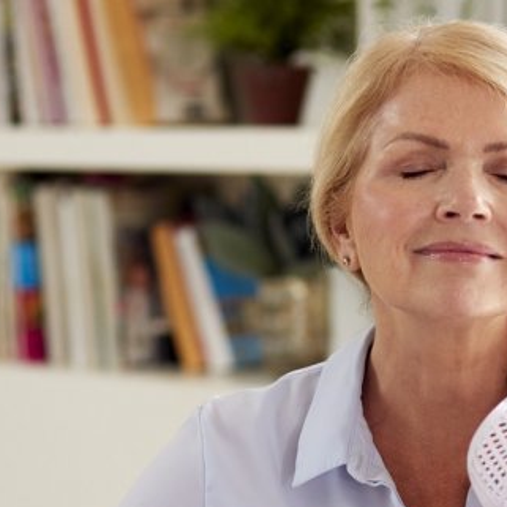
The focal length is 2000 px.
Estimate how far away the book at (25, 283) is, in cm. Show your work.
Endpoints: (19, 182), (33, 362)
True span ≈ 31.6 cm
Apparent span = √((33 − 19)² + (362 − 182)²) = 181 px
Depth = focal length × true span ÷ apparent span = 2000 × 31.6 ÷ 181 = 349.2 cm
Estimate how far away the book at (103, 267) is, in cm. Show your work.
Endpoints: (95, 188), (112, 370)
True span ≈ 30.9 cm
Apparent span = √((112 − 95)² + (370 − 188)²) = 183 px
Depth = focal length × true span ÷ apparent span = 2000 × 30.9 ÷ 183 = 337.7 cm
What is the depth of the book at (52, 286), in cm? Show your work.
Endpoints: (44, 184), (58, 366)
True span ≈ 31.7 cm
Apparent span = √((58 − 44)² + (366 − 184)²) = 183 px
Depth = focal length × true span ÷ apparent span = 2000 × 31.7 ÷ 183 = 346.4 cm
